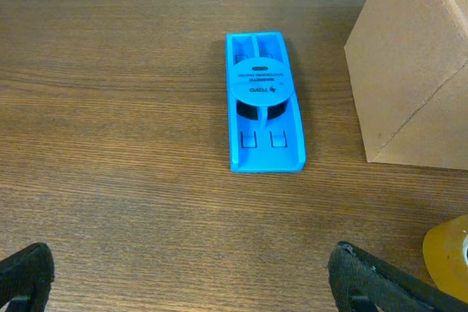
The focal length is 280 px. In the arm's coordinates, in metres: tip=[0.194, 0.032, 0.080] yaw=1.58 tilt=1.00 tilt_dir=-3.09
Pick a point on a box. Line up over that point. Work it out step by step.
Box: pixel (407, 47)
Going straight down, the gripper lands at: (202, 288)
Gap right in the image ~ 0.130 m
Gap up in the image ~ 0.127 m
Image right, in the arm's axes = (cos(yaw), sin(yaw)) = (cos(1.58), sin(1.58)) = (-0.009, 1.000)
Image up, in the arm's axes = (-sin(yaw), cos(yaw)) = (-1.000, -0.009)
Move = gap right * image right + gap up * image up = 0.130 * (-0.009, 1.000) + 0.127 * (-1.000, -0.009) = (-0.128, 0.129) m
Goal = tip + move = (0.194, 0.032) + (-0.128, 0.129) = (0.066, 0.161) m
Length of the move = sqrt((-0.128)**2 + 0.129**2) = 0.182 m
Lined up before the move (within 0.02 m)? 0.182 >= 0.02, so no
